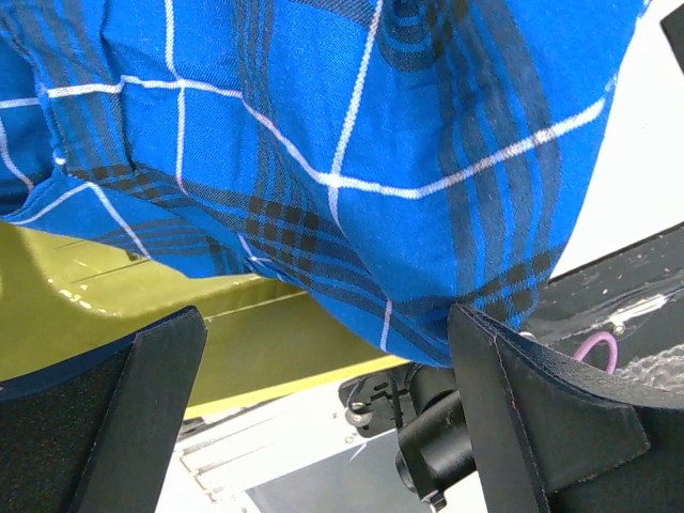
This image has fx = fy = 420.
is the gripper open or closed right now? Open
The surface at 416,33 from the shirt at 321,139, distance? about 4.9 centimetres
quick check: the surface at 449,275 or the surface at 173,310 closer to cam? the surface at 449,275
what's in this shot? A wrist-camera view of two dark gripper fingers near a blue plaid cloth with white lines, with a yellow-green bin-like object and some black hardware nearby.
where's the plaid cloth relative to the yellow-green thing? The cloth is draped over part of the yellow-green object.
Under 9 centimetres from the camera, the shirt at 321,139? no
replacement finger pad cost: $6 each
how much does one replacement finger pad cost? $6
